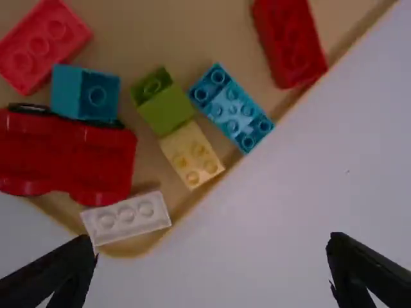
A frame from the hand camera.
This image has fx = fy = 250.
Projected onto the approach axis, the distance from the fingertips to the green block seen at x=163, y=106 comes to 95 mm.
Projected onto the approach axis, the distance from the fingertips to the pale yellow block seen at x=191, y=154 comes to 97 mm.
Projected onto the approach axis, the distance from the fingertips to the blue block seen at x=231, y=108 comes to 105 mm.
